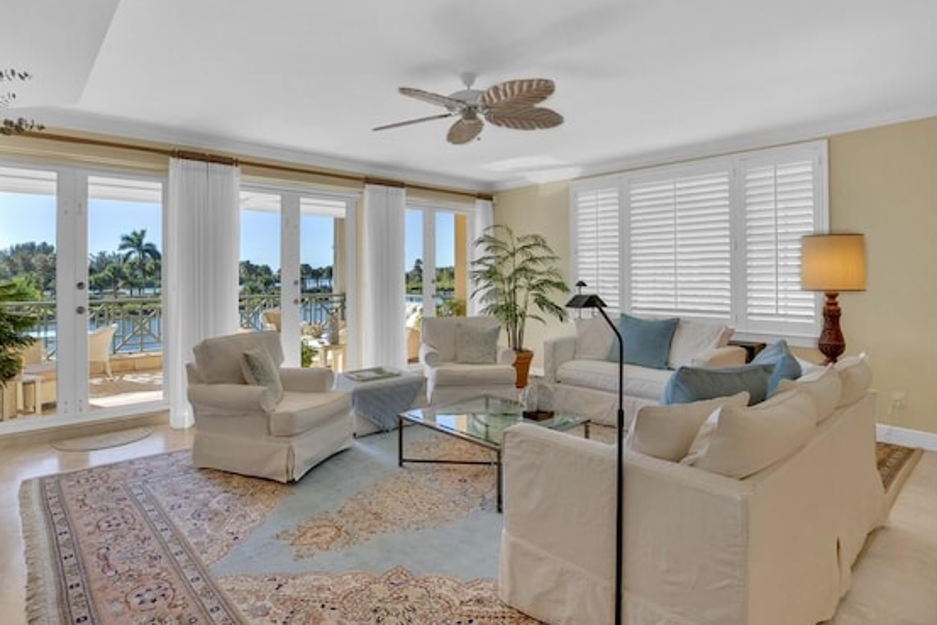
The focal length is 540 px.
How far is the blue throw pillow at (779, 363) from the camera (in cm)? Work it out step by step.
Endpoints: (767, 393), (802, 370)
Actual size ≈ 19.5 cm
Size in the image = sqrt((802 - 767)^2 + (393 - 370)^2) = 42 px
Distance from the camera = focal length * actual size / size in the image = 540 * 19.5 / 42 = 250.7 cm
